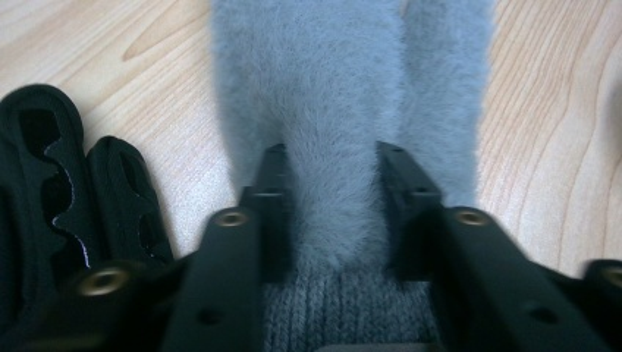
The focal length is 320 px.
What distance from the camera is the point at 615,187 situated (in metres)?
0.124

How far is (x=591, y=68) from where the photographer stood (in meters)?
0.147

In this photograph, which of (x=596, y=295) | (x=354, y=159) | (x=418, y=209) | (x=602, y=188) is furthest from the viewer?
(x=602, y=188)

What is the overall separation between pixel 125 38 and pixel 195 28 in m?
0.030

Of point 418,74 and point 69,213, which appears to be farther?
point 418,74

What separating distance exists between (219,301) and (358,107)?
0.080 meters

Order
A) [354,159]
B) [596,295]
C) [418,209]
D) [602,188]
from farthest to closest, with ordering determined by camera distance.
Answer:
[602,188], [354,159], [418,209], [596,295]

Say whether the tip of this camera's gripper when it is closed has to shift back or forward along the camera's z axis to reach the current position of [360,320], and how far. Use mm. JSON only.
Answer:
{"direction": "back", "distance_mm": 24}

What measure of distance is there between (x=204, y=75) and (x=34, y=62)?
0.071m

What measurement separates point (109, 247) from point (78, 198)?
18 mm

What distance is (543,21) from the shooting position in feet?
0.512

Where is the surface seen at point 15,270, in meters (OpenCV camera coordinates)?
(-0.083, 0.027, 0.089)

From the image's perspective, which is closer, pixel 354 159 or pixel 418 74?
pixel 354 159

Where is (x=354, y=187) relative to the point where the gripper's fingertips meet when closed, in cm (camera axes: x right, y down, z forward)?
(0.3, -0.3, -1.4)

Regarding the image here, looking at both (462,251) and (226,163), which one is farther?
(226,163)

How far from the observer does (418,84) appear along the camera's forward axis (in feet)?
0.404

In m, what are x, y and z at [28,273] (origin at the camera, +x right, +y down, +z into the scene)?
(-0.079, 0.028, 0.089)

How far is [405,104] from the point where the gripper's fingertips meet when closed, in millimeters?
43

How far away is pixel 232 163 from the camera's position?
0.110 meters

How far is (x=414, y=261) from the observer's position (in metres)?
0.086

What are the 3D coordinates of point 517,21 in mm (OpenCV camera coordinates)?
(102, -76, 155)

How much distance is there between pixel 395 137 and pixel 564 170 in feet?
0.240

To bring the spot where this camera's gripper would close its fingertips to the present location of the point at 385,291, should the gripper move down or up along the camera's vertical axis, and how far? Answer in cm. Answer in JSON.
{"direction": "down", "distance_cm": 2.6}

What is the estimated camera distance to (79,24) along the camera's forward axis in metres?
0.136

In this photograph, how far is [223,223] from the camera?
0.075 meters

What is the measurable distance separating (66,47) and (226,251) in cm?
12.7

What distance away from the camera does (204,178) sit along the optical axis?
4.52 inches
